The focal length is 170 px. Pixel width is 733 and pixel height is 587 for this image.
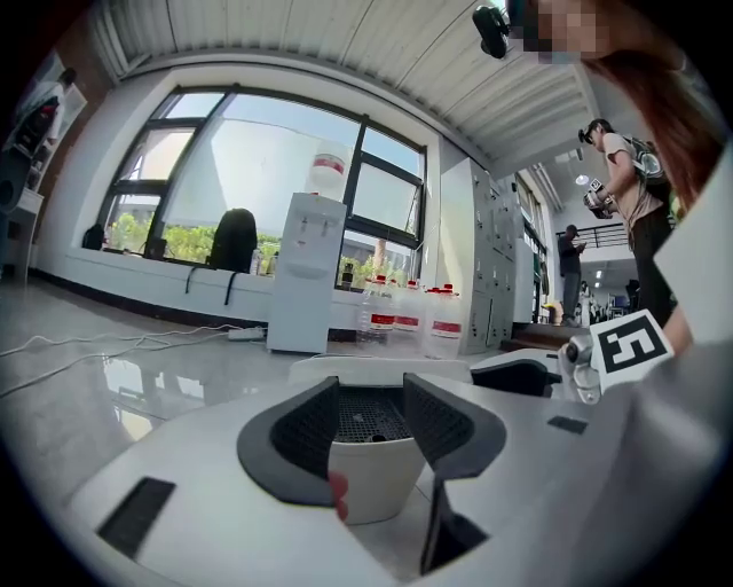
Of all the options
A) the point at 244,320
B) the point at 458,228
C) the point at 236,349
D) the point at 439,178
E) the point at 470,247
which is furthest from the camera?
the point at 439,178

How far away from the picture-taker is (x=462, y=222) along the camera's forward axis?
1398 mm

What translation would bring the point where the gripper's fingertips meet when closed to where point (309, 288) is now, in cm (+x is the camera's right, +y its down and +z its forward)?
(-30.1, -7.0, 72.3)

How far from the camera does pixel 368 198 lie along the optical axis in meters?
1.693

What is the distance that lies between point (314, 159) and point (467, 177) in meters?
1.381

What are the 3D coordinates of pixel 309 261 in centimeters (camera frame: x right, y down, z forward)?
(-29.5, -14.9, 83.3)

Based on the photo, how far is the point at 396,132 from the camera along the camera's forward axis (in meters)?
1.818

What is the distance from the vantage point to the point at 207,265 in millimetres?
940

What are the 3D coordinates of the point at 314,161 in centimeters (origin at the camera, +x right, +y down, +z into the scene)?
(-33.4, -80.2, 88.9)

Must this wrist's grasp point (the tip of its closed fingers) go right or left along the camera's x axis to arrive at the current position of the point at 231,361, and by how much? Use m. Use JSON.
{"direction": "left", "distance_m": 0.568}

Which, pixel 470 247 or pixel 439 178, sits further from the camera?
pixel 439 178

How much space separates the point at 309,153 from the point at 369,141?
75.7cm

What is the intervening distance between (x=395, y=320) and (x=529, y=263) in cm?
199.0

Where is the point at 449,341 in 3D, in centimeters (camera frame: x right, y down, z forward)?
(52.3, 32.1, 104.1)

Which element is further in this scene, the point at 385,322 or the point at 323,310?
the point at 385,322

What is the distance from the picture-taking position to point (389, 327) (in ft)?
3.680

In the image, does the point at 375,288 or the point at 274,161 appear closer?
the point at 375,288

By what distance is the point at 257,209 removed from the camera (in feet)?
4.200

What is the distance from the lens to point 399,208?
1861 millimetres

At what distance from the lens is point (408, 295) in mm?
1282

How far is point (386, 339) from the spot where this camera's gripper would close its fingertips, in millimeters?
1160

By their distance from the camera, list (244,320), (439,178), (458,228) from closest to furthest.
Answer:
(244,320)
(458,228)
(439,178)

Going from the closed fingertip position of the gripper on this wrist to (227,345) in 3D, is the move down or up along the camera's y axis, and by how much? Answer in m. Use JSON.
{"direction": "down", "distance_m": 0.219}

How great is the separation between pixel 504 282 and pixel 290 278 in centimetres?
185.6

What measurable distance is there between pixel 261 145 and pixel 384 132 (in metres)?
1.483

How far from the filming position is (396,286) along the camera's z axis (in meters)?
1.265

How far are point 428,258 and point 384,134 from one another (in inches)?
68.32
